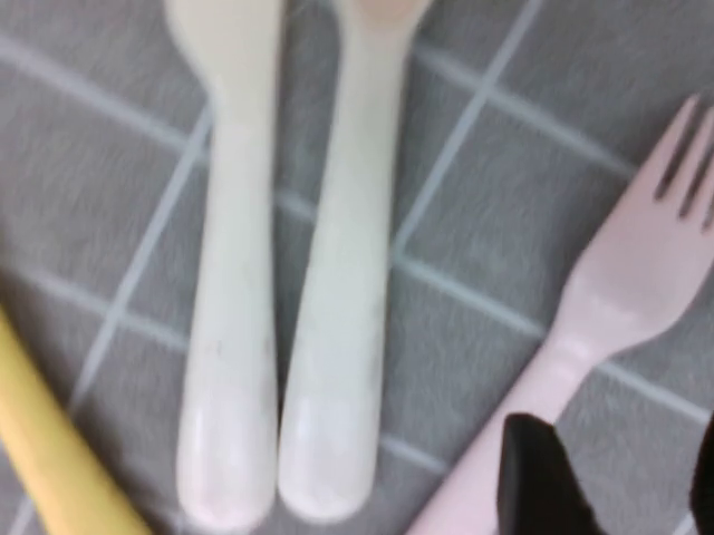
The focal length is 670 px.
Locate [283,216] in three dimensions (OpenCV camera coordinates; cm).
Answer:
(-1.5, -1.4, 14.5)

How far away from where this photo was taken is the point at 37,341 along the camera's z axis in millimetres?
148

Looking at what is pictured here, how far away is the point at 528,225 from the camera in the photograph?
0.482ft

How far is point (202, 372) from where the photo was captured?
0.144 meters

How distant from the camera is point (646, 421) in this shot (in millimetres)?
158

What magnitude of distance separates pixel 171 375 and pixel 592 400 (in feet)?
0.315

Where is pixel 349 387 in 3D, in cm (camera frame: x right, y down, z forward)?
(-0.1, 2.2, 14.5)

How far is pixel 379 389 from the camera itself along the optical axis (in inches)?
5.88

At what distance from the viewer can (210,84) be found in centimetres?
13.5

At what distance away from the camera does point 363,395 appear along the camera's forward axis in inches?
5.75

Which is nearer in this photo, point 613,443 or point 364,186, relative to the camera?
point 364,186

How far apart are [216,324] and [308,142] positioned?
0.141 ft

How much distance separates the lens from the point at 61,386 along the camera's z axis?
5.94 inches

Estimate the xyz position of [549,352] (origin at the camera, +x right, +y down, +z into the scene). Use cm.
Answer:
(4.0, 1.5, 14.1)

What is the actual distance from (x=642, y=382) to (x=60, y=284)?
131 mm

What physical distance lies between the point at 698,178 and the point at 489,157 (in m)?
0.044

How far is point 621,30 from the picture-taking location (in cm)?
13.9

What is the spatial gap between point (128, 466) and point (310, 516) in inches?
1.70

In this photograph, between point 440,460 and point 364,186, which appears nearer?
point 364,186

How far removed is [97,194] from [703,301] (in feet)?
0.439
